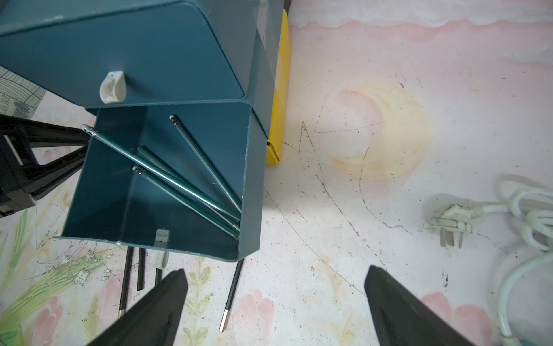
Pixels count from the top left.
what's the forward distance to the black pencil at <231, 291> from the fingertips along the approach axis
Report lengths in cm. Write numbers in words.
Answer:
ten centimetres
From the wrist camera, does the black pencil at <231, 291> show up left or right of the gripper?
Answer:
left
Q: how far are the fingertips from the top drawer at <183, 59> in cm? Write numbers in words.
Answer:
thirteen centimetres
